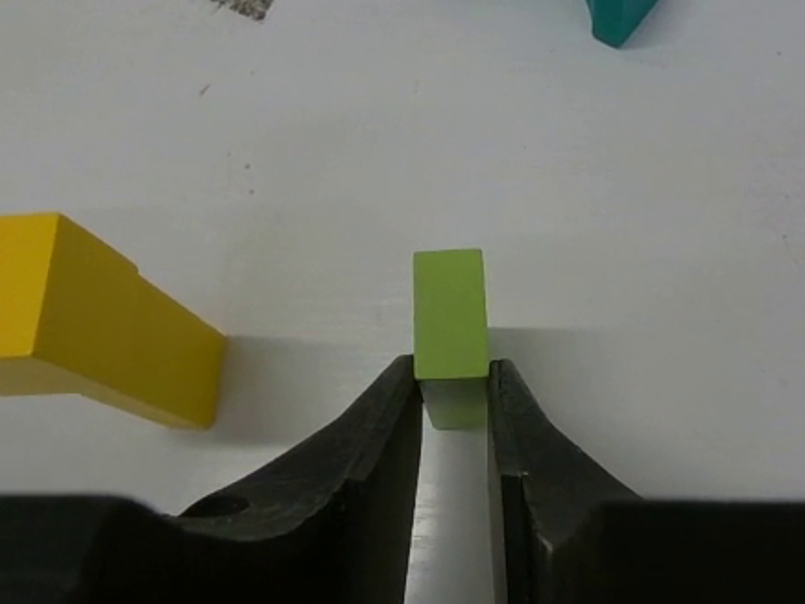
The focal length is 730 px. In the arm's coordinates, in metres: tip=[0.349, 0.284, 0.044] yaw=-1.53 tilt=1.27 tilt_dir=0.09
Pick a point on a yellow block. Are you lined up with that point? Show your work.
Yellow block: at (24, 307)
Where the gripper would land if lowered straight down: (453, 377)
Offset right in the image ~ -0.059 m
Offset up in the image ~ 0.000 m
Image right, in the arm's axes = (cos(yaw), sin(yaw)) = (cos(-1.53), sin(-1.53)) = (0.041, -0.999)
Image up, in the arm's axes = (-sin(yaw), cos(yaw)) = (0.999, 0.041)
Move = offset right * image right + offset up * image up = -0.059 * (0.041, -0.999) + 0.000 * (0.999, 0.041) = (-0.002, 0.059) m
Target = tip + move = (0.349, 0.284) + (-0.002, 0.059) = (0.347, 0.343) m
Distance to move = sqrt((-0.002)**2 + 0.059**2) = 0.059 m
Lined up (within 0.02 m)? 0.059 >= 0.02, so no
